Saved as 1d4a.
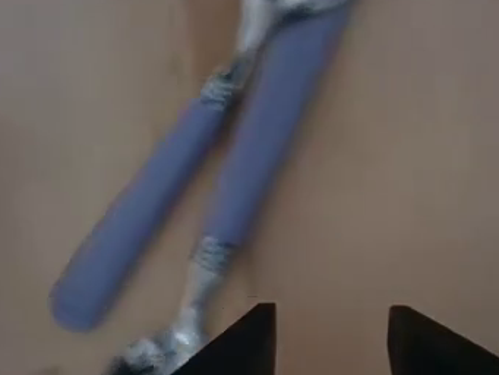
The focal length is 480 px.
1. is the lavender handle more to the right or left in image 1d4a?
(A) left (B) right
(A) left
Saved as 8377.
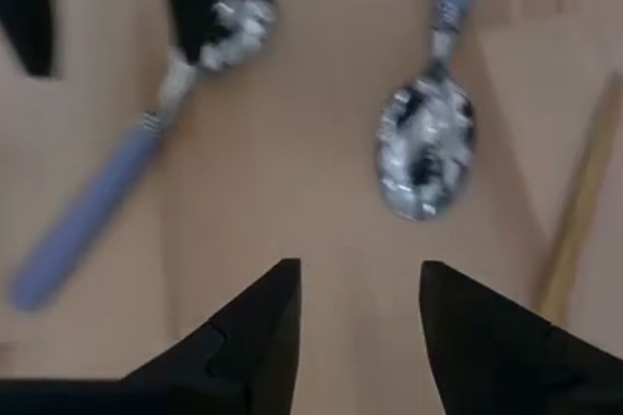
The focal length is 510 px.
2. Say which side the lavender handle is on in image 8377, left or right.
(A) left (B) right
(A) left
